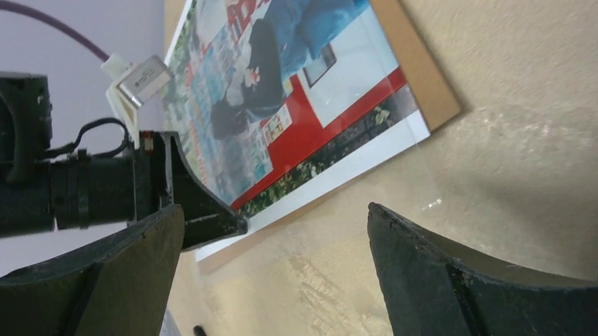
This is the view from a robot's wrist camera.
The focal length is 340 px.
Give the distance from the end effector fingertips to the brown backing board at (438, 105). No need to be exact. Answer: 9 cm
